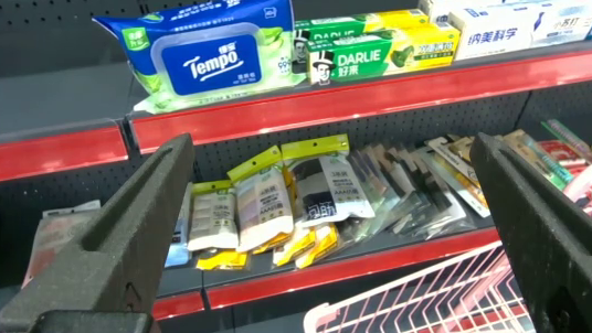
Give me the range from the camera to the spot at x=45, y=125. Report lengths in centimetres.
39.5cm

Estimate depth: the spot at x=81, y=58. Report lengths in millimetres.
513mm

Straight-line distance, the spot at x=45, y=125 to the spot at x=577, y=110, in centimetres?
121.4cm

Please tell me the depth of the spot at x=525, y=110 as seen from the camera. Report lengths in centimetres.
94.8cm

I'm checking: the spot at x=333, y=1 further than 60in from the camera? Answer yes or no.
No

